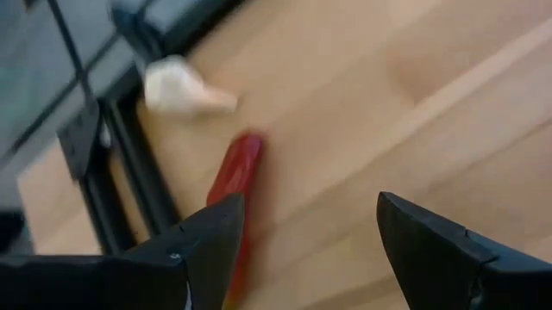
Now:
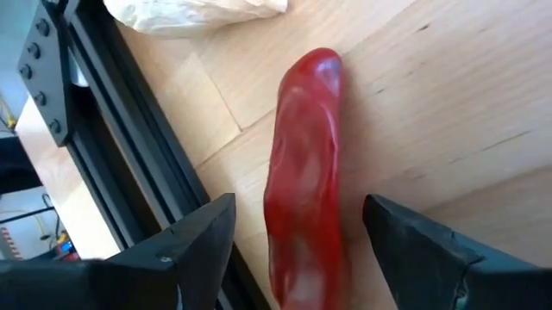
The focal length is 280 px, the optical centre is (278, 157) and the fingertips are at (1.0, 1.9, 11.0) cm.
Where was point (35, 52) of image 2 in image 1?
[80, 123]
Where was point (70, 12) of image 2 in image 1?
[114, 103]
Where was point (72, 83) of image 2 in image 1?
[98, 142]
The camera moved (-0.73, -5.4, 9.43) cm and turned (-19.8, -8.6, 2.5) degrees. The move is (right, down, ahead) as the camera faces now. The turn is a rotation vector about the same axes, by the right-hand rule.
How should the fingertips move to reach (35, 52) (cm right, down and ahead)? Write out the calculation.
Match in image 1: (80, 123)
Lens distortion: small
Without the rotation = (80, 123) rotated by (19.8, 8.6, -2.5) degrees = (119, 33)
Parallax in x = 119 - 35 = 84 px
Pixels from centre = 119 - 278 = -159 px
Depth = (focal length * move right - pixels from centre * move ahead) / parallax = (280 * (-0.73) - (-159) * 9.43) / 84 = (-204.4 - (-1499.37)) / 84 = 1294.97 / 84 = 15.4 cm
Right of the camera ≈ -13.5 cm
Down from the camera ≈ -5.9 cm
Offset = (right, down, depth) - fingertips = (-13.5, -5.9, 15.4) - (1.0, 1.9, 11.0) = (-14.5, -7.8, 4.4) cm
Between the fingers? no
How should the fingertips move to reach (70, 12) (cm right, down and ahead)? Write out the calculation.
Match in image 1: (114, 103)
Lens distortion: small
Without the rotation = (114, 103) rotated by (19.8, 8.6, -2.5) degrees = (145, 7)
Parallax in x = 145 - 70 = 75 px
Pixels from centre = 145 - 278 = -133 px
Depth = (focal length * move right - pixels from centre * move ahead) / parallax = (280 * (-0.73) - (-133) * 9.43) / 75 = (-204.4 - (-1254.19)) / 75 = 1049.79 / 75 = 14.0 cm
Right of the camera ≈ -10.5 cm
Down from the camera ≈ -7.4 cm
Offset = (right, down, depth) - fingertips = (-10.5, -7.4, 14.0) - (1.0, 1.9, 11.0) = (-11.5, -9.3, 3.0) cm
Between the fingers? no
